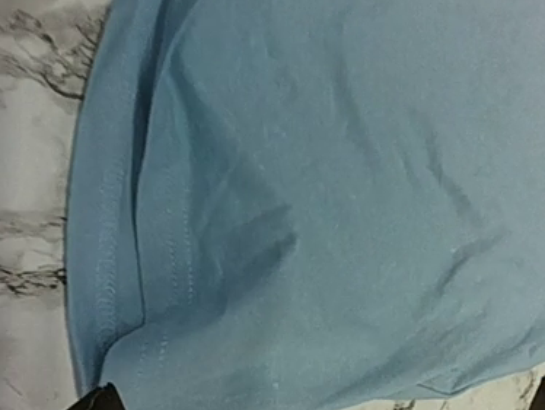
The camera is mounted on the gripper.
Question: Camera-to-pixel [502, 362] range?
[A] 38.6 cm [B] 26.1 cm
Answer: [B]

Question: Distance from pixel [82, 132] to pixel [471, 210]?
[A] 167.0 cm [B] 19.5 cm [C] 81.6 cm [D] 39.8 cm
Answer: [B]

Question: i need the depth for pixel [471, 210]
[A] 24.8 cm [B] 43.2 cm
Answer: [A]

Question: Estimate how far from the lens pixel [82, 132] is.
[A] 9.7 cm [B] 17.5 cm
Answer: [B]

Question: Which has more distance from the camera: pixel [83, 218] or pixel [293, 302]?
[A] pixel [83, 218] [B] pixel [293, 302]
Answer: [B]

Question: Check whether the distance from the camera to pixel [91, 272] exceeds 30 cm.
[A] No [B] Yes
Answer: [A]

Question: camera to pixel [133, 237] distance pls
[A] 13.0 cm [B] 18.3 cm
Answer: [B]

